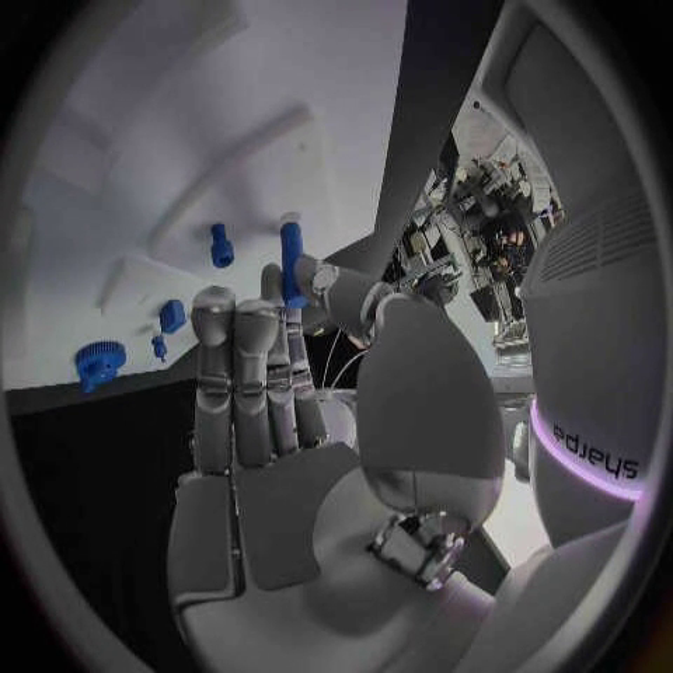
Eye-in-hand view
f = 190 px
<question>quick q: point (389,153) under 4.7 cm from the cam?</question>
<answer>No.</answer>
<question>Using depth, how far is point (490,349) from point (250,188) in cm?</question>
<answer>416.4 cm.</answer>
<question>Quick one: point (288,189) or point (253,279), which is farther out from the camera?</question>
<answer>Point (253,279).</answer>
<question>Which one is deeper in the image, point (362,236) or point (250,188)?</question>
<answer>Point (362,236).</answer>
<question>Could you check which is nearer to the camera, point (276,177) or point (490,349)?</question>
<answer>Point (276,177).</answer>
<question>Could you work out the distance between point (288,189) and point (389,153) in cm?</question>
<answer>8.1 cm.</answer>
